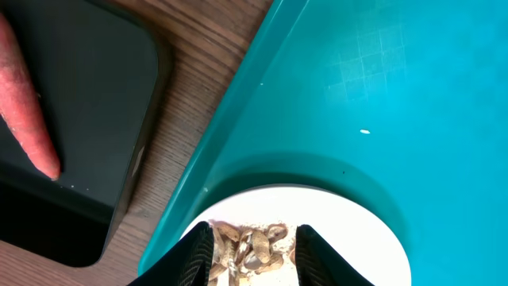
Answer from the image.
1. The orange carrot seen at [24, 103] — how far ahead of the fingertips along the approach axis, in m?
~0.097 metres.
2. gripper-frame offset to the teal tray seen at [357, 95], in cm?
6.8 centimetres right, then 2.6 centimetres up, then 9.5 centimetres forward.
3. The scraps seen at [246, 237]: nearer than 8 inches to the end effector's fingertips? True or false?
True.
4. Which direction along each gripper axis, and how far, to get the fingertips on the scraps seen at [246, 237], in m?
0.006 metres left, then 0.076 metres down, then 0.072 metres forward.
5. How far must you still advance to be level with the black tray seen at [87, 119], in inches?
~4.3 inches.
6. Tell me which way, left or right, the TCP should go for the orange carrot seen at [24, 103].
Left.
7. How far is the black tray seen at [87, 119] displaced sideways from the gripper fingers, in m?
0.125 metres left.
